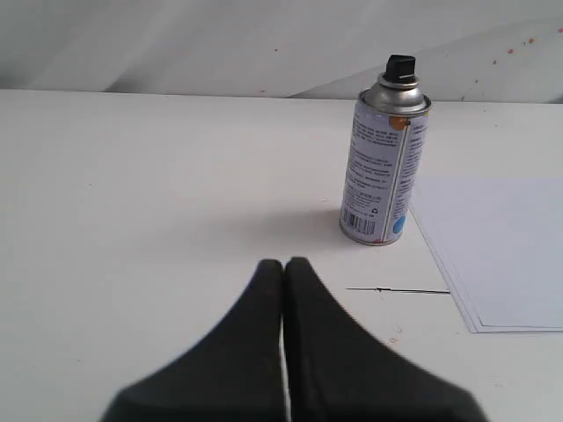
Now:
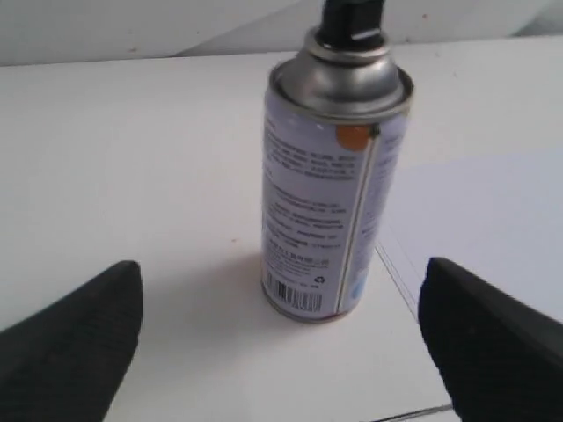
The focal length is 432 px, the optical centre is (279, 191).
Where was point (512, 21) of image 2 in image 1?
[551, 90]
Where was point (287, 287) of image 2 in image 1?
[355, 216]
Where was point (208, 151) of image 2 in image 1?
[308, 155]
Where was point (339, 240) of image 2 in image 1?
[387, 184]
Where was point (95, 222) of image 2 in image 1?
[240, 185]
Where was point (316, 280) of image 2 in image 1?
[372, 211]
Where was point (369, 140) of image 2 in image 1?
[405, 125]
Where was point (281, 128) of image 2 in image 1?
[362, 118]
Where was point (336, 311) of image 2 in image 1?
[382, 237]
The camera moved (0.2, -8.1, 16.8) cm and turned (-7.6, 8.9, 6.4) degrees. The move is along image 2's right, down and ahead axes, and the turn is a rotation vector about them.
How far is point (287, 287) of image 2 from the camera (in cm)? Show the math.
Match in image 1: (355, 216)
Lens distortion: small
Without the rotation = (355, 216) rotated by (7.6, -8.9, -6.4) degrees = (286, 154)
Shift in y = 154 - 287 = -133 px
Pixels from centre = 154 - 191 = -37 px
Depth = (focal length * move down - pixels from centre * move ahead) / shift = (432 * (-8.1) - (-37) * 16.8) / (-133) = (-3499.2 - (-621.6)) / (-133) = -2877.6 / (-133) = 21.6 cm
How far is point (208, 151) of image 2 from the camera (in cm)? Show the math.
Match in image 1: (308, 155)
Lens distortion: small
Without the rotation = (308, 155) rotated by (7.6, -8.9, -6.4) degrees = (233, 97)
Shift in y = 97 - 151 = -54 px
Pixels from centre = 97 - 191 = -94 px
Depth = (focal length * move down - pixels from centre * move ahead) / shift = (432 * (-8.1) - (-94) * 16.8) / (-54) = (-3499.2 - (-1579.2)) / (-54) = -1920 / (-54) = 35.6 cm
